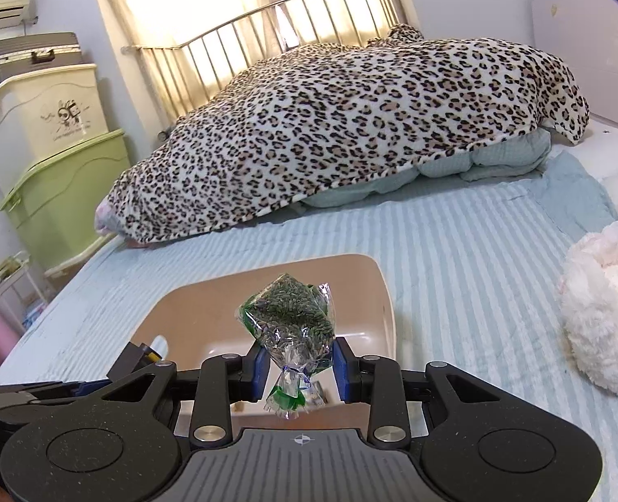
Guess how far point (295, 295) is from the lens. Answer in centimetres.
14.0 centimetres
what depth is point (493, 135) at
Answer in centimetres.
54.6 centimetres
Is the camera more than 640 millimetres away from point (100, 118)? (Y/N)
Y
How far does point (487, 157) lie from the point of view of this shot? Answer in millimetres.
614 millimetres
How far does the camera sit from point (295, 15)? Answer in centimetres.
148.2 centimetres
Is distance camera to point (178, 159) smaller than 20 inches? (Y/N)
N
